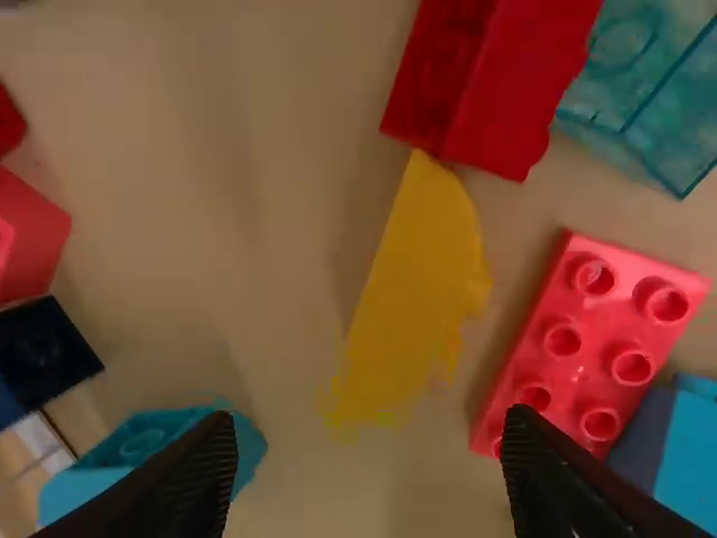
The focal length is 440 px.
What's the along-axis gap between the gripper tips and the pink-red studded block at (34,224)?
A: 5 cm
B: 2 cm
A
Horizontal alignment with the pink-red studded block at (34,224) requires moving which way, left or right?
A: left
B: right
A
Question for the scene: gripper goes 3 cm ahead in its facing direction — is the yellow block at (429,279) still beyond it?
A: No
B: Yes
A
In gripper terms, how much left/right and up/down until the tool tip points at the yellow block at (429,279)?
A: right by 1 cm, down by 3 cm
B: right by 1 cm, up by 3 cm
B
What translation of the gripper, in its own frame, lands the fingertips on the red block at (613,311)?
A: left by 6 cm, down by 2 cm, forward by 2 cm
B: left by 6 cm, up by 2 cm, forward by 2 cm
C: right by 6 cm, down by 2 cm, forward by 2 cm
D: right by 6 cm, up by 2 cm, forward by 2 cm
D
